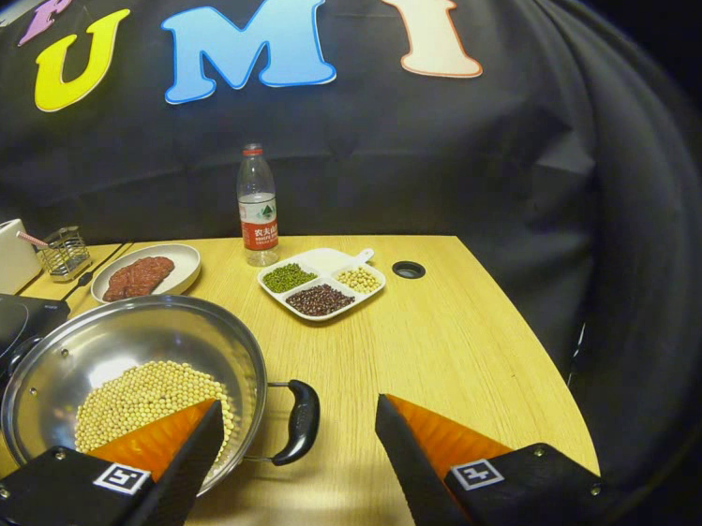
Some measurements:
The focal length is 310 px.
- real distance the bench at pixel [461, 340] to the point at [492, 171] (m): 0.390
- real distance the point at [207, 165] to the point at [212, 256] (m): 0.211
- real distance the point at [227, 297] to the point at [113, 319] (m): 0.177
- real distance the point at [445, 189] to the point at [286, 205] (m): 0.314
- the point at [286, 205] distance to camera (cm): 56.9
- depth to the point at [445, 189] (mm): 555
